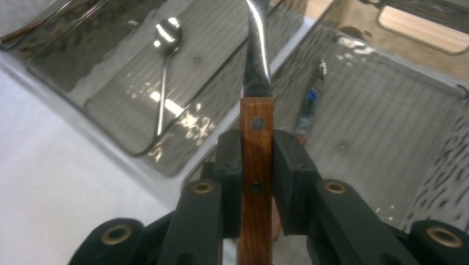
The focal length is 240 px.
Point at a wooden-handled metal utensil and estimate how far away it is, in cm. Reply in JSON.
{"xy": [256, 133], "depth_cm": 8.4}
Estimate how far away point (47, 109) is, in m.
0.29
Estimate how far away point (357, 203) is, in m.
0.06
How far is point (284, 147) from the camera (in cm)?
8.1
